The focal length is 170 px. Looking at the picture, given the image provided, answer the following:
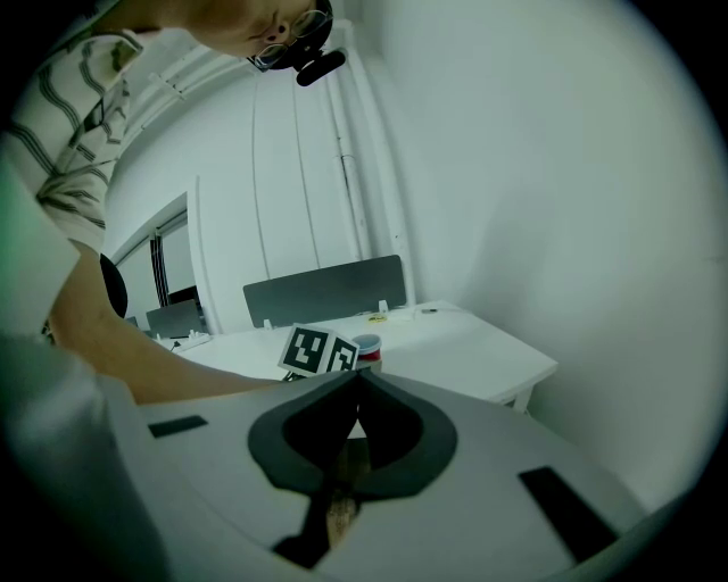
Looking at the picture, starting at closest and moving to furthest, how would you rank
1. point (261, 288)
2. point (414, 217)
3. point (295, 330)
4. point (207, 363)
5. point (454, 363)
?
point (295, 330) < point (454, 363) < point (207, 363) < point (261, 288) < point (414, 217)

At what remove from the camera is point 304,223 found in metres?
0.862

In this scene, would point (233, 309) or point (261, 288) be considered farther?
point (233, 309)

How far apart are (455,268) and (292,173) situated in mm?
1004

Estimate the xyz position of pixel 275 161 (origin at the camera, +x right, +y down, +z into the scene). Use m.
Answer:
(-0.496, -0.724, 0.806)

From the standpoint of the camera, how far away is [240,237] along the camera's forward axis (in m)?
0.865

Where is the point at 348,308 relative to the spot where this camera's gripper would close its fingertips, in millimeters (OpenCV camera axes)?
(-55, 46, 693)

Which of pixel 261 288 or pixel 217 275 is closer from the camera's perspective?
pixel 261 288

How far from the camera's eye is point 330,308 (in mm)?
799

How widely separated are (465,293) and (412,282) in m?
0.263

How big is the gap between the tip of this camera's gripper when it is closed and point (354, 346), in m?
0.143

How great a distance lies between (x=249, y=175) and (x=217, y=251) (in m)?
0.500

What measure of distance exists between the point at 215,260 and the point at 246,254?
242 millimetres

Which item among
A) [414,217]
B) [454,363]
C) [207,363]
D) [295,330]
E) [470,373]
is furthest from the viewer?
[414,217]

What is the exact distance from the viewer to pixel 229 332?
3.074 ft

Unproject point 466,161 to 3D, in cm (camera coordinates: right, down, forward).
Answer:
(39.5, -47.4, 50.7)

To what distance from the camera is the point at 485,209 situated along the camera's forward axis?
0.501 meters

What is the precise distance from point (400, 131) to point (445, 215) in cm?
58.1

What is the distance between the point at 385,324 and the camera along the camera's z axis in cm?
65.3

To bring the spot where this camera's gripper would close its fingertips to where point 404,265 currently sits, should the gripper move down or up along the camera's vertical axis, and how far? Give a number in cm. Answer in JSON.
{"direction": "up", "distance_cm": 15.6}

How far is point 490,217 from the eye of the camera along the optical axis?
484mm

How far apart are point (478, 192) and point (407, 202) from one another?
0.399m

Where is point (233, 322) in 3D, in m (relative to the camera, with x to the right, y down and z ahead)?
(-0.803, 0.219, 0.930)

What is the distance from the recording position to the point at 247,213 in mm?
846

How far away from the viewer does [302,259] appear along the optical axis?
0.891 metres

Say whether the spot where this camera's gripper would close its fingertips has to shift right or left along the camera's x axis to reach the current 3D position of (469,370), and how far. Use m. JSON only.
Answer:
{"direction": "right", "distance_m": 0.230}

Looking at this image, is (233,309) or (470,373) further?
(233,309)
